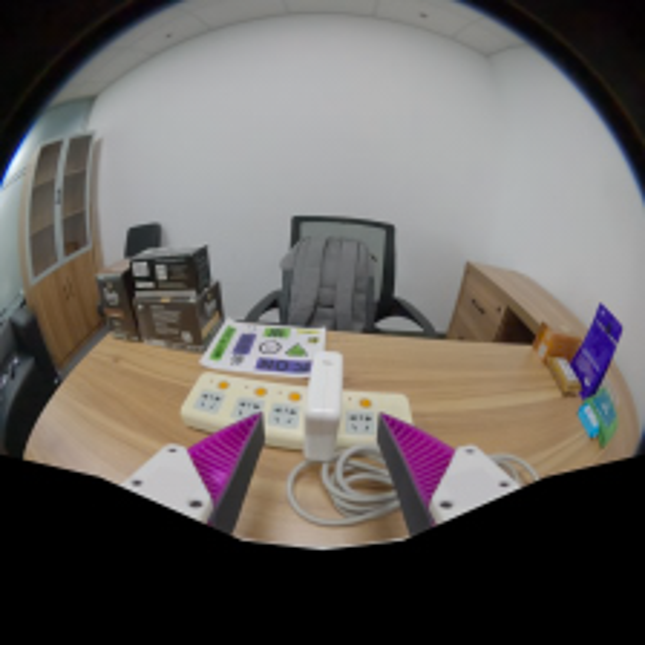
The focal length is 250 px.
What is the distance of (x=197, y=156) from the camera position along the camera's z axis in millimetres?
1154

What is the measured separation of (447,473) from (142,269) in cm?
43.6

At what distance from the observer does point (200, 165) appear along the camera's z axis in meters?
1.187

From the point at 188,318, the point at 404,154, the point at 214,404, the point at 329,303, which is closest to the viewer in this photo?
the point at 214,404

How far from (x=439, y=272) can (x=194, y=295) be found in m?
1.542

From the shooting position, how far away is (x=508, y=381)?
0.354 metres

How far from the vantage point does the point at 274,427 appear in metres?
0.243

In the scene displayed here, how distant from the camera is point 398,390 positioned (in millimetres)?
346

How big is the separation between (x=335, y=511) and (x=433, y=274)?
1.597 meters

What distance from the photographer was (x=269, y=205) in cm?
134.1

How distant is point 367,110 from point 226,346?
4.733 feet

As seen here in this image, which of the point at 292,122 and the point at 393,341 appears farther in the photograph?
the point at 292,122

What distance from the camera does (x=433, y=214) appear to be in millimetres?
1335

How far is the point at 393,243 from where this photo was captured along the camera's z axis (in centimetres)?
92.0

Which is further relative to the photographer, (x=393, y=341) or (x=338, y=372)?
(x=393, y=341)

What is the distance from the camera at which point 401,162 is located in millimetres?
1187

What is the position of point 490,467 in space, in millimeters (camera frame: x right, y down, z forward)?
(71, 62, 73)

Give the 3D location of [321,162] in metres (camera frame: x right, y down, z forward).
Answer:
(-0.011, -0.889, 1.211)

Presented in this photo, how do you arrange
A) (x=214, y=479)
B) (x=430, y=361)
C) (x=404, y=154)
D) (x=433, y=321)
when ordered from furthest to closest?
(x=433, y=321)
(x=404, y=154)
(x=430, y=361)
(x=214, y=479)

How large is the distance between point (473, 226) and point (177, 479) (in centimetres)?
178.1

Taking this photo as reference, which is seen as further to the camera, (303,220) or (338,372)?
(303,220)

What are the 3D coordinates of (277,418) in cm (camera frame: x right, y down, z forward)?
(-4.8, 10.5, 25.4)

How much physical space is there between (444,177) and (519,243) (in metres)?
0.619
